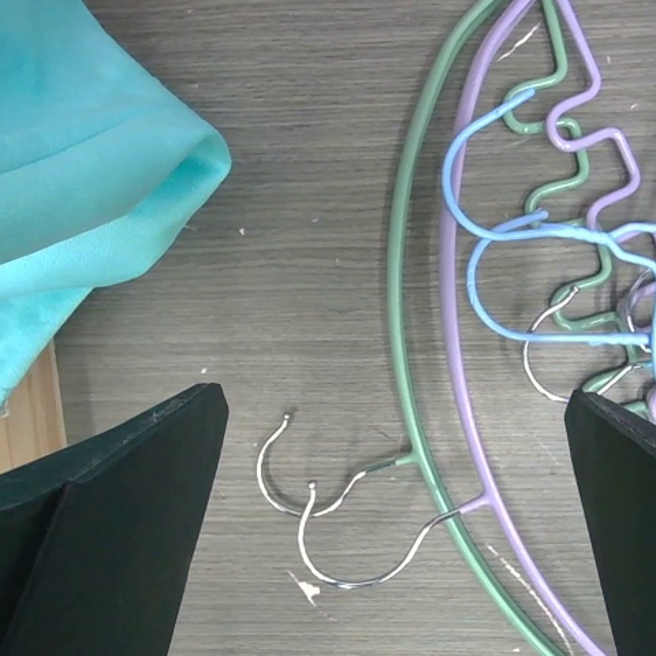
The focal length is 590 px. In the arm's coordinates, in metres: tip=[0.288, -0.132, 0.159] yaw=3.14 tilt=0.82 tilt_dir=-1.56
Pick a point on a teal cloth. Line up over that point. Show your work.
Teal cloth: pixel (25, 167)
Spot straight below the gripper: (401, 352)
Offset right in the picture ≈ -0.087 m
Offset up in the picture ≈ 0.058 m
Picture right, in the arm's axes = (cos(yaw), sin(yaw)) = (cos(3.14), sin(3.14)) = (-1.000, 0.002)
Picture up, in the arm's axes = (-sin(yaw), cos(yaw)) = (-0.002, -1.000)
Move = offset right × picture right + offset up × picture up = -0.087 × (-1.000, 0.002) + 0.058 × (-0.002, -1.000) = (0.087, -0.058) m
Goal = tip + move = (0.288, -0.132) + (0.087, -0.058) = (0.375, -0.190) m
Distance to move = √(0.087² + (-0.058)²) = 0.105 m
Already lined up (within 0.02 m)? 0.105 ≥ 0.02, so no
